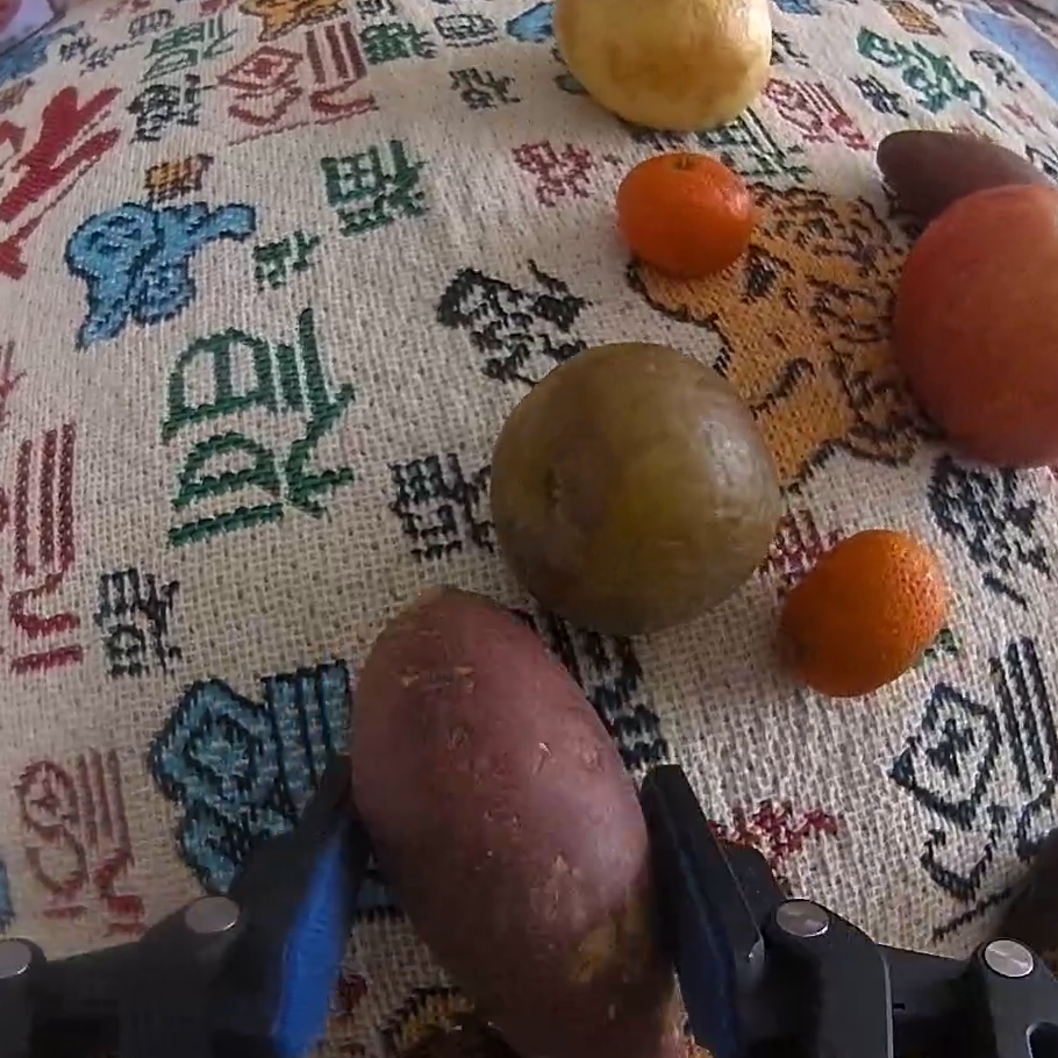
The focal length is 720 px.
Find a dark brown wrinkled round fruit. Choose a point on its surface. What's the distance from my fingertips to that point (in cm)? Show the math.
Where the fingertips would meet: at (500, 782), depth ≈ 13.1 cm
Dark brown wrinkled round fruit: at (637, 505), depth ≈ 10.0 cm
Ahead = object depth - fingertip depth = 10.0 - 13.1 = -3.1 cm
Right of the fingertips ≈ 1.9 cm
Down from the fingertips ≈ -4.7 cm
Straight-line distance = √(ahead² + right² + down²) = √((-3.1)² + 1.9² + (-4.7)²) = 5.9 cm
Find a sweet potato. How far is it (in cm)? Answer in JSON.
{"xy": [495, 793], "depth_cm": 9.0}
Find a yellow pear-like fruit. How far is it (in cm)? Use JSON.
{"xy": [663, 27], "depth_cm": 13.9}
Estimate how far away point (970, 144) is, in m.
0.14
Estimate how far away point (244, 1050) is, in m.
0.06
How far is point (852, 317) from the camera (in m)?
0.16
